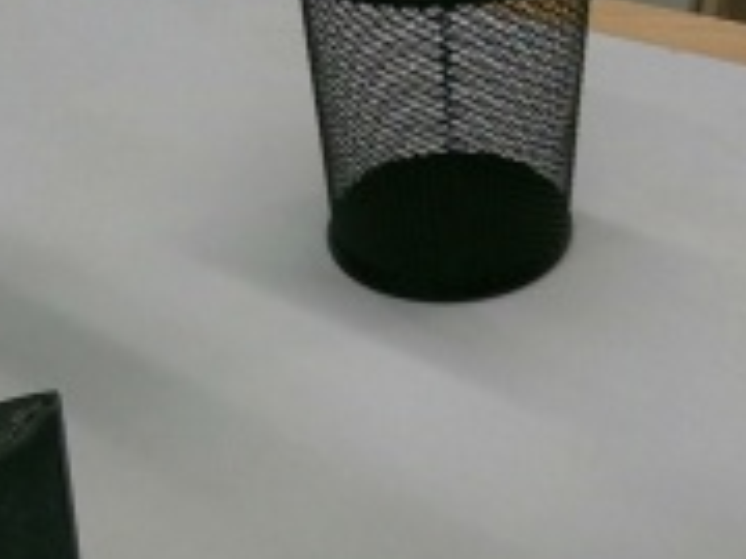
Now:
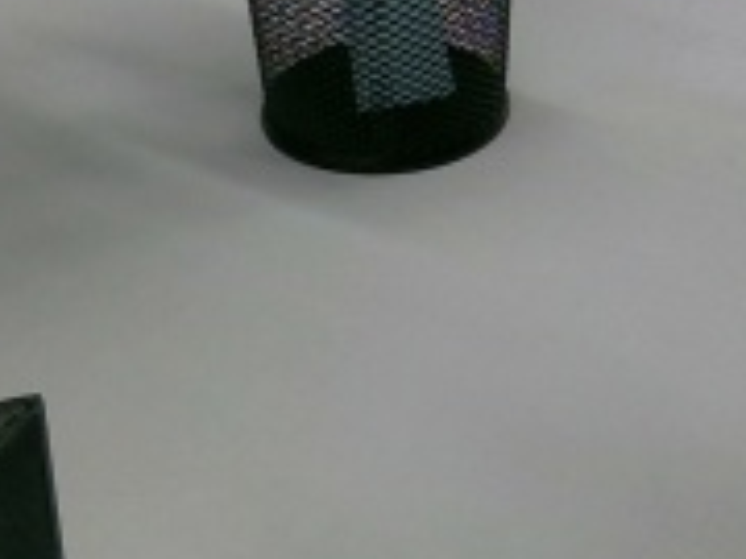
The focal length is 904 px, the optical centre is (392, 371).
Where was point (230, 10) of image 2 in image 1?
[295, 120]
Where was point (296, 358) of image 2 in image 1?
[378, 508]
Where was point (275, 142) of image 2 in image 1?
[343, 266]
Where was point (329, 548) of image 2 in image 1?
out of view
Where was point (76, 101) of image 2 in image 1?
[144, 214]
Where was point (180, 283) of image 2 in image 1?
[258, 422]
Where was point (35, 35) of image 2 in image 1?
[98, 139]
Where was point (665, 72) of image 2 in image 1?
[723, 185]
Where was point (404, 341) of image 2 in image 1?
[483, 491]
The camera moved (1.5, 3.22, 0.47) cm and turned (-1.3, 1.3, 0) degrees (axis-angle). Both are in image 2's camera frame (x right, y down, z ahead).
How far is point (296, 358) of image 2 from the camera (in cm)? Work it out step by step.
Match in image 1: (378, 508)
Lens distortion: small
With the camera's turn undone = (378, 508) rotated by (1.3, -1.3, 0) degrees = (358, 487)
Disparity in y = 487 - 358 = 129 px
Pixels from centre = 487 - 371 = 116 px
Depth = (focal length × move down - pixels from centre × move ahead) / disparity = (904 × 3.22 - 116 × 0.47) / 129 = (2910.88 - 54.52) / 129 = 2856.36 / 129 = 22.1 cm
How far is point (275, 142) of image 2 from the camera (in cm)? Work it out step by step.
Match in image 1: (343, 266)
Lens distortion: small
With the camera's turn undone = (343, 266) rotated by (1.3, -1.3, 0) degrees = (322, 245)
Disparity in y = 245 - 142 = 103 px
Pixels from centre = 245 - 371 = -126 px
Depth = (focal length × move down - pixels from centre × move ahead) / disparity = (904 × 3.22 - (-126) × 0.47) / 103 = (2910.88 - (-59.22)) / 103 = 2970.1 / 103 = 28.8 cm
